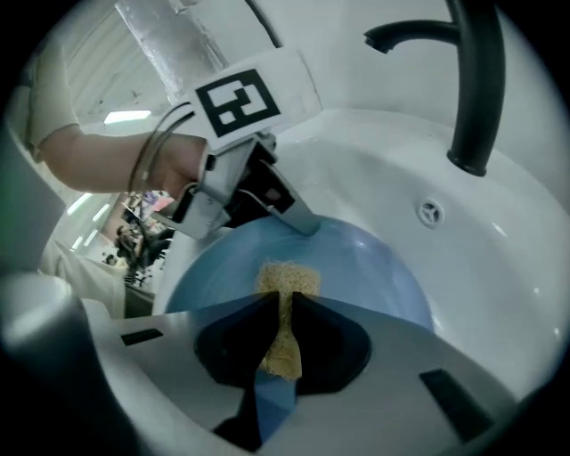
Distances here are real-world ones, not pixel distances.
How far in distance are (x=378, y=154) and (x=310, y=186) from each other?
0.16 meters

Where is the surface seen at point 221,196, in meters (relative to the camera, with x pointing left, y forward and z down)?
(0.051, 0.100, -0.025)

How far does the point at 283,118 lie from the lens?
0.09m

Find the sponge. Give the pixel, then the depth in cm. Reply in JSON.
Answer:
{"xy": [285, 295], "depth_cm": 11.5}

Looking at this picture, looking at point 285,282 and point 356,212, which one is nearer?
point 285,282

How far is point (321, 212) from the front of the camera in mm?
243

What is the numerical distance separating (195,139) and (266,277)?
0.14 metres

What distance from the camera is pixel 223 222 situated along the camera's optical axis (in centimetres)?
12.3

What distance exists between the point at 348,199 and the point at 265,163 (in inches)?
6.50

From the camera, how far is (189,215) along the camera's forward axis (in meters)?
0.11

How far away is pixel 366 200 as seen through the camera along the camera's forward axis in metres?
0.17

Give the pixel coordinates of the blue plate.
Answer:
(374, 276)

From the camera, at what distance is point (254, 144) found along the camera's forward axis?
0.09 meters

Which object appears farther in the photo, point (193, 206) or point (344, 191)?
point (344, 191)

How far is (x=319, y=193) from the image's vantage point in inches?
10.51

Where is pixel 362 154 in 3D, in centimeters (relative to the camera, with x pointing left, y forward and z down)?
(-10.3, 15.4, -9.8)

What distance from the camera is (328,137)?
0.20m

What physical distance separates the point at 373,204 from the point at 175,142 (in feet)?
0.76

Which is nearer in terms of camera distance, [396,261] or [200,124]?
[200,124]
